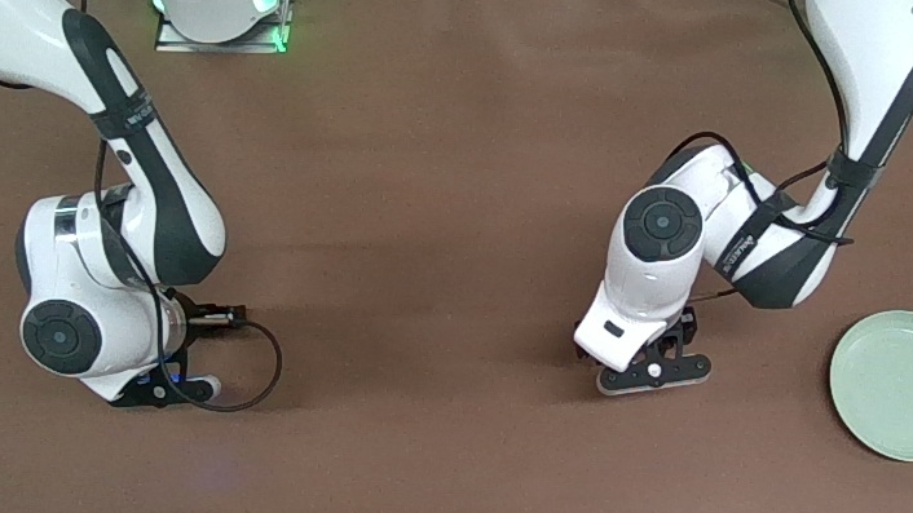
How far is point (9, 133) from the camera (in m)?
1.21
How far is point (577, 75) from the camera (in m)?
1.23
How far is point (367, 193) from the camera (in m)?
1.18
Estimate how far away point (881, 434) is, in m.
1.06
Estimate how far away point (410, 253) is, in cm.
114.9
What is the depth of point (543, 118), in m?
1.22
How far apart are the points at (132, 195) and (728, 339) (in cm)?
71.3
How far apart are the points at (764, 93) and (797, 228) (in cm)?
54.8
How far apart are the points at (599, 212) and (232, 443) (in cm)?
57.2
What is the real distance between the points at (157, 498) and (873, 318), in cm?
94.0
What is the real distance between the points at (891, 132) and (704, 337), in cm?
44.9
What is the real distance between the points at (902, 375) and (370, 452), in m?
0.69
